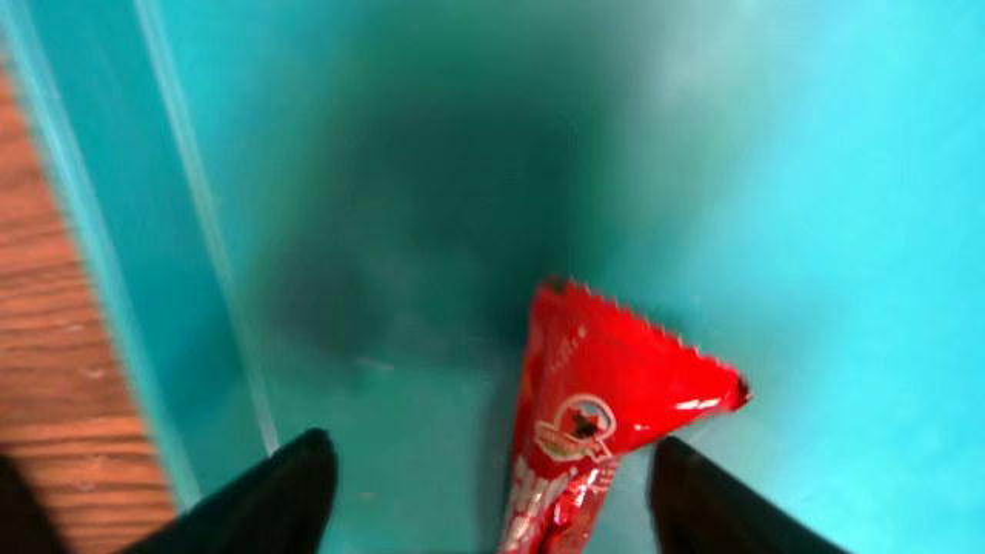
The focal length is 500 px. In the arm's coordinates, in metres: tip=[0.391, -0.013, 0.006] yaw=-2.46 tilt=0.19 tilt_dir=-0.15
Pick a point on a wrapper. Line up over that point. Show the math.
Wrapper: at (599, 408)
Spot straight below the gripper: (498, 414)
Offset right in the image ≈ 0.019 m
Offset up in the image ≈ 0.018 m
Image right, in the arm's axes = (cos(yaw), sin(yaw)) = (cos(-2.46), sin(-2.46)) = (-0.777, -0.630)
Image up, in the arm's axes = (-sin(yaw), cos(yaw)) = (0.630, -0.777)
Move = offset right × image right + offset up × image up = 0.019 × (-0.777, -0.630) + 0.018 × (0.630, -0.777) = (-0.003, -0.026) m
Goal = tip + move = (0.391, -0.013) + (-0.003, -0.026) = (0.388, -0.039) m
Length of the move = √((-0.003)² + (-0.026)²) = 0.026 m
Lined up to begin with (within 0.02 m)? 0.026 ≥ 0.02, so no
